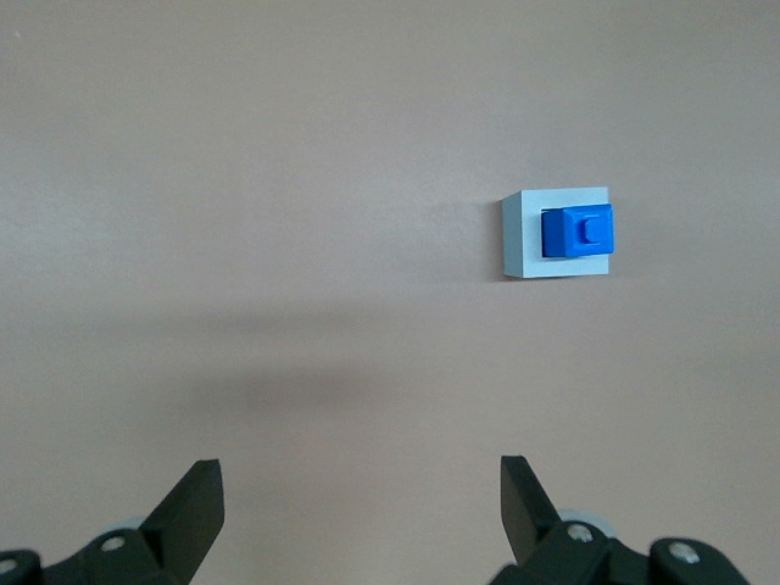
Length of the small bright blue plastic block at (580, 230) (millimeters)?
70 millimetres.
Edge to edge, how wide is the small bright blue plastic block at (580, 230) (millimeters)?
47 millimetres.
